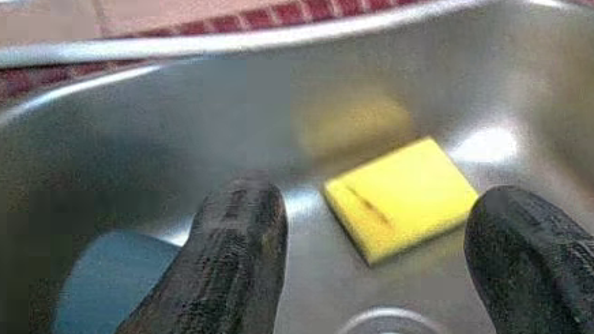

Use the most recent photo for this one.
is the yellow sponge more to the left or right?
right
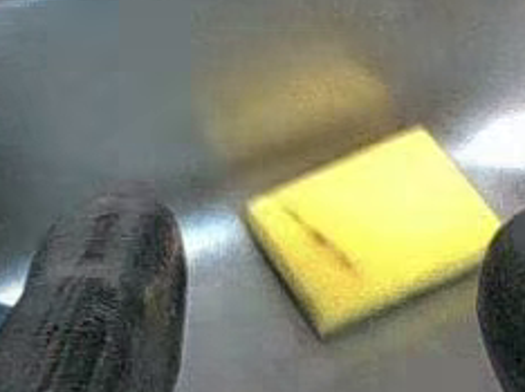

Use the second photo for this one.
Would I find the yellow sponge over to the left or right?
right
